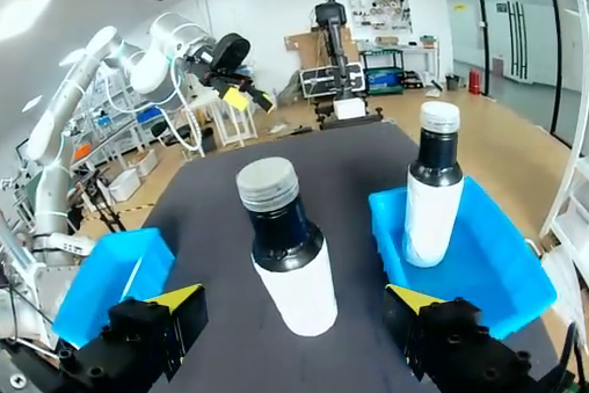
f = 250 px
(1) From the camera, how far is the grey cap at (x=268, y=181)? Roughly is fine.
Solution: Approximately 15 centimeters.
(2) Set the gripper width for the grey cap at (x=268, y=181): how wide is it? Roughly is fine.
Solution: 4 centimeters
